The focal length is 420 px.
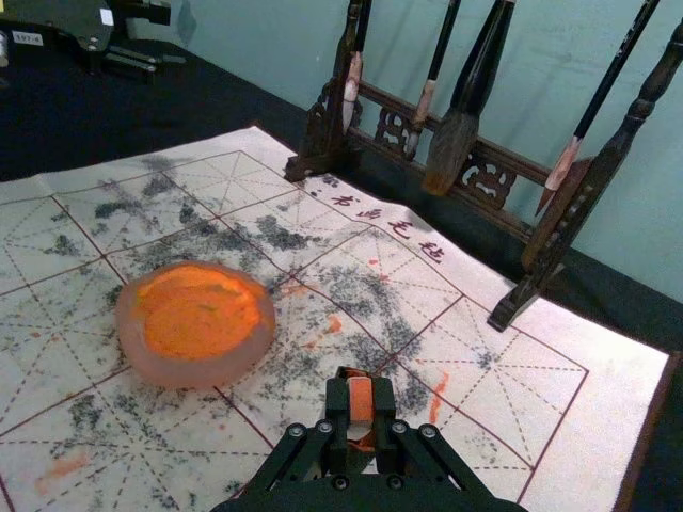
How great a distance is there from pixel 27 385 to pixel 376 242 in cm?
25.7

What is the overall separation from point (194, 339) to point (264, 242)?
122mm

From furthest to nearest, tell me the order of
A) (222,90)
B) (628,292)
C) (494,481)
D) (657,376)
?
(222,90)
(628,292)
(657,376)
(494,481)

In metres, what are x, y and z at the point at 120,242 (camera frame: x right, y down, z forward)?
(-0.170, -0.011, 0.326)

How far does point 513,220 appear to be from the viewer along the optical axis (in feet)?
1.078

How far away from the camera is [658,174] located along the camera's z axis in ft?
1.175

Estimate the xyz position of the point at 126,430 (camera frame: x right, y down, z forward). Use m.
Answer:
(-0.109, 0.090, 0.214)

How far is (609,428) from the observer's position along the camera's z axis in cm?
25.6

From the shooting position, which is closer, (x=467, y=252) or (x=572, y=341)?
(x=572, y=341)

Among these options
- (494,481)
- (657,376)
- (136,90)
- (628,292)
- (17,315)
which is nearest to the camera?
(494,481)

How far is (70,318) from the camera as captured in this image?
10.35 inches

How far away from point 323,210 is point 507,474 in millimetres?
265

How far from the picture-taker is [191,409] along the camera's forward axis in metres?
0.229

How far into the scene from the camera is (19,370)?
23.0 cm

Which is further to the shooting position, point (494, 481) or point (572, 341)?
point (572, 341)

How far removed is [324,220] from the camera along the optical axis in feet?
1.295

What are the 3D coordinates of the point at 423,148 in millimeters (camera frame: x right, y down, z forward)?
(88, -112, 437)

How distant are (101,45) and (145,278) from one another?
18.9cm

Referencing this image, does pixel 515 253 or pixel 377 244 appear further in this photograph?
pixel 515 253

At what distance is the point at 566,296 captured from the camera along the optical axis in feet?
1.166

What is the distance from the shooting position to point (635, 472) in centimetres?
23.5

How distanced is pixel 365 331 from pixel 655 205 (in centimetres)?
29.0

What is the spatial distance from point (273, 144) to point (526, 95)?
0.280 meters
